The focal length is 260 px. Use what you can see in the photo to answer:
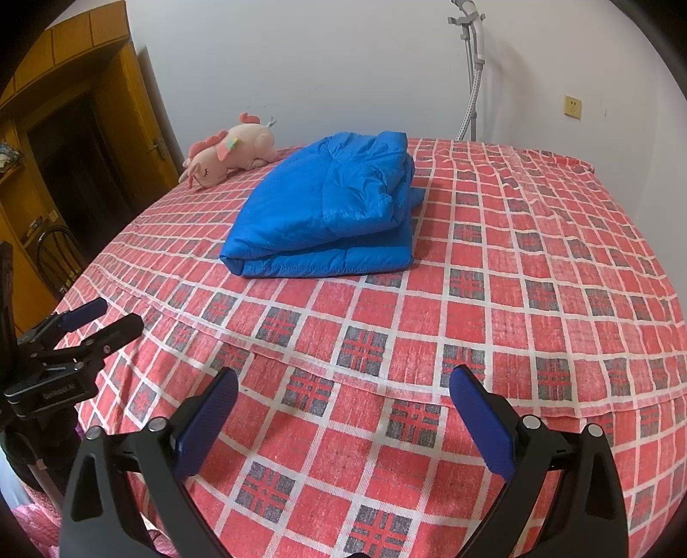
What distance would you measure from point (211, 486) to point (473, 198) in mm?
525

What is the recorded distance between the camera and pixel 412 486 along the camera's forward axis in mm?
150

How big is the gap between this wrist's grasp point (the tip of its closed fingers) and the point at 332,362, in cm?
11.0

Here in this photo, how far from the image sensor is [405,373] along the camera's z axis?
0.709 feet

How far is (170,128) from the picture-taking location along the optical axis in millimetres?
1333

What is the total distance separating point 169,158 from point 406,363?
2098 millimetres

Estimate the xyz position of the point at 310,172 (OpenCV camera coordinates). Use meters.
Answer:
(-0.044, -0.158, 0.323)

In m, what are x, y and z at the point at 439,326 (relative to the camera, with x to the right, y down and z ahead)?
(0.093, 0.033, 0.242)

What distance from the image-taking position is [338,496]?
0.153 metres

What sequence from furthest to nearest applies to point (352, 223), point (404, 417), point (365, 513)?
point (352, 223) → point (404, 417) → point (365, 513)

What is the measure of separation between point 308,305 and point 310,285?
0.105 feet

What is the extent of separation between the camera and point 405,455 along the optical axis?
0.552 feet

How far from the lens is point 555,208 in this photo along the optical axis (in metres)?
0.340

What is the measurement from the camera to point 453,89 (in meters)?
0.756

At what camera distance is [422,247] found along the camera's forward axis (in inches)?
12.76

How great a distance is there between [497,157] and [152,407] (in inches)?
32.12

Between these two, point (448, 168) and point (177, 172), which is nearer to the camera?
point (448, 168)

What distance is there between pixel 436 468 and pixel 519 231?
33.3 cm

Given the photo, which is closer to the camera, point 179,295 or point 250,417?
point 250,417

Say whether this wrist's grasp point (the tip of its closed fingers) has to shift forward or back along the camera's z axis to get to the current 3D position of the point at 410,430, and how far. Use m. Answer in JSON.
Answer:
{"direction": "forward", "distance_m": 0.053}

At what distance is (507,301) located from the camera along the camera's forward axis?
0.802 feet

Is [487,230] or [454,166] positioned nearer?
[487,230]

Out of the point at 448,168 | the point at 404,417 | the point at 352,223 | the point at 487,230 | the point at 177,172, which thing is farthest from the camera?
the point at 177,172

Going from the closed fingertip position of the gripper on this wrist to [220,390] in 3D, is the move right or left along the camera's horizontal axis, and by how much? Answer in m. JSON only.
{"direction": "left", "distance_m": 0.052}

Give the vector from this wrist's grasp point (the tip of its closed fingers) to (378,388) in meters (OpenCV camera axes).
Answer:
(0.028, 0.044, 0.081)

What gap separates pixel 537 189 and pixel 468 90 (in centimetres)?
69.4

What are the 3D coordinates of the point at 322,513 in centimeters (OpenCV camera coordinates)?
(-1.6, 16.5, 14.5)
